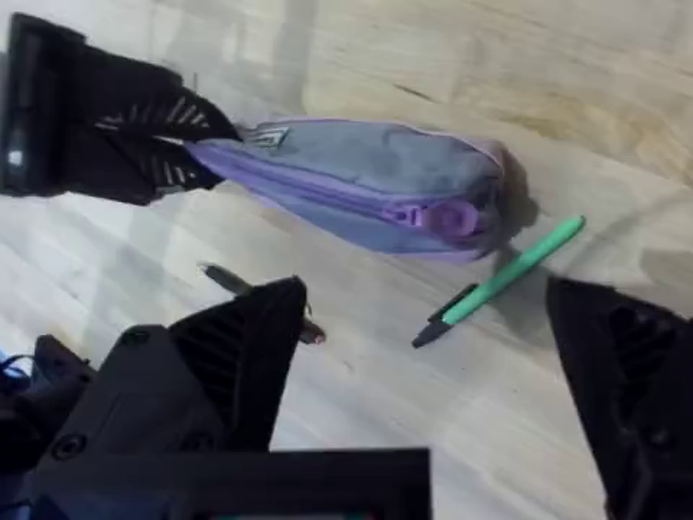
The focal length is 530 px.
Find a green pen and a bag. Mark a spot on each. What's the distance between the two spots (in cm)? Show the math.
Green pen: pixel (481, 293), depth: about 34.9 cm
Bag: pixel (394, 185), depth: about 28.1 cm
Offset in the image plane: about 8.3 cm
Depth offset = 34.9 - 28.1 = 6.8 cm
Straight-line distance = sqrt(offset in the image plane^2 + depth offset^2) = sqrt(8.3^2 + 6.8^2) = 10.7 cm
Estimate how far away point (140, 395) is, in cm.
12.0
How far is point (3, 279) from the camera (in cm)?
63.8
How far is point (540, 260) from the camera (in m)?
0.336
